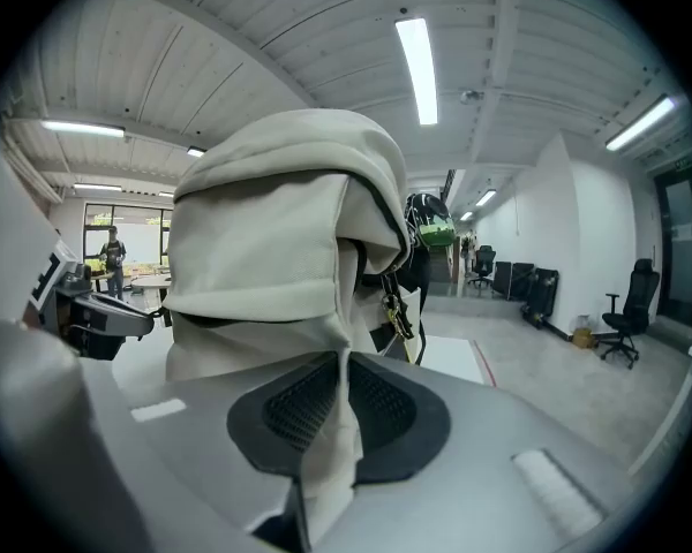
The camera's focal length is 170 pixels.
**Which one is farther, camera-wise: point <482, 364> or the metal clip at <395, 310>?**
Point <482, 364>.

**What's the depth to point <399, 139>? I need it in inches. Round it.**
About 89 in.

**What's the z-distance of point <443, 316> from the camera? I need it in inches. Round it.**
About 109 in.

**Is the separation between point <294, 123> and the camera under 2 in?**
Nope.

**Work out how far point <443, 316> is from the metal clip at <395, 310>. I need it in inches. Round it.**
About 123 in.

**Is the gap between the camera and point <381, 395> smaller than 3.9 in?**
Yep.

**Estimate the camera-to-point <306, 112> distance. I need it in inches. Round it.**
About 5 in.

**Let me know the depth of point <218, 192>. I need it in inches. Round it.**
About 5 in.

